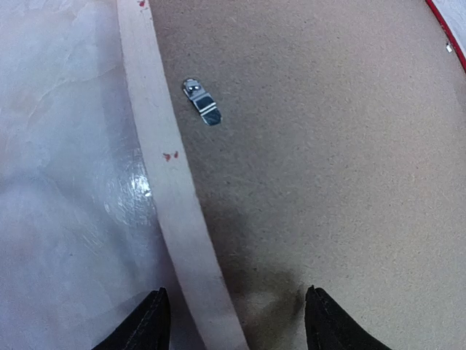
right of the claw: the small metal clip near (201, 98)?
no
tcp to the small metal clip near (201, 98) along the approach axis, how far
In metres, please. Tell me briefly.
The small metal clip near (201, 98): 0.046 meters.
